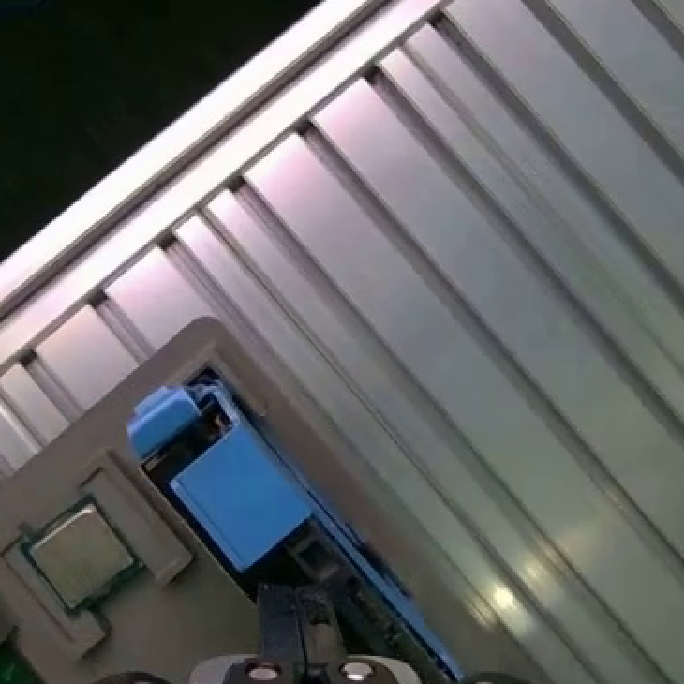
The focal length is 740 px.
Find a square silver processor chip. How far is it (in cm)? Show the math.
Pixel: (83, 557)
Edge pixels: (57, 523), (107, 590)
Span in the image = sqrt((107 - 57)**2 + (590 - 523)**2) = 84 px
Physical span ~ 3.4 cm
Distance from the camera = focal length * physical span / span in the image = 740 * 3.4 / 84 = 30.0 cm
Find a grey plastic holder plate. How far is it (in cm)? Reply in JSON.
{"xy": [178, 613], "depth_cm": 30.9}
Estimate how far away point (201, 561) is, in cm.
31.1
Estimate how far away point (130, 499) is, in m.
0.304
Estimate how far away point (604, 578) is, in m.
0.321
